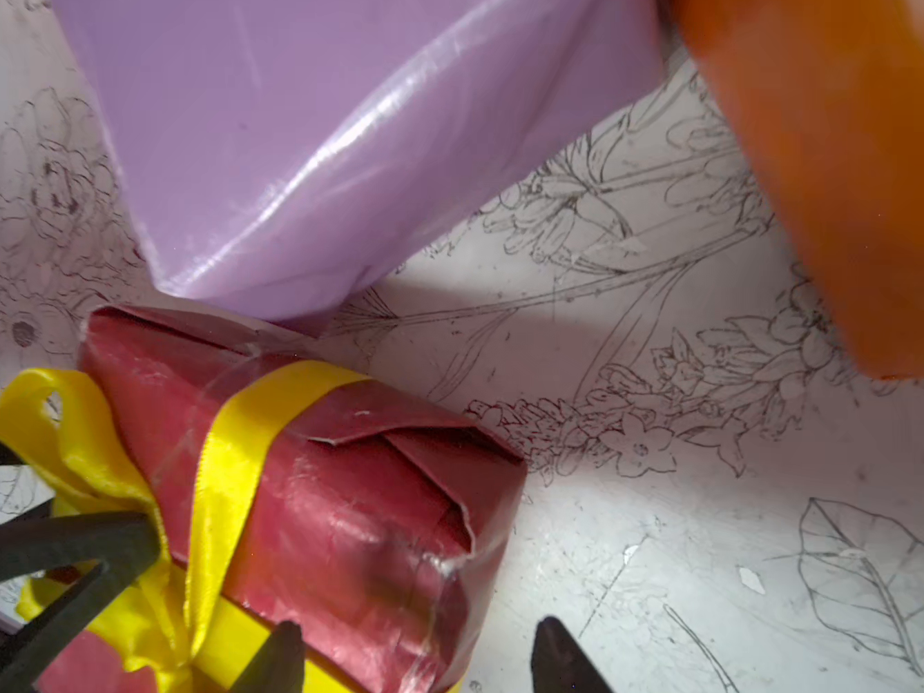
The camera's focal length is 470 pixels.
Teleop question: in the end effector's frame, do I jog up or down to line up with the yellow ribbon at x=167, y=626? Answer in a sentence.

For pointing at the yellow ribbon at x=167, y=626, the required vertical shift in the gripper frame is down.

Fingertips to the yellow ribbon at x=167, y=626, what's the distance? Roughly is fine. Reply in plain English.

Straight-line range from the fingertips to the yellow ribbon at x=167, y=626: 8 centimeters.

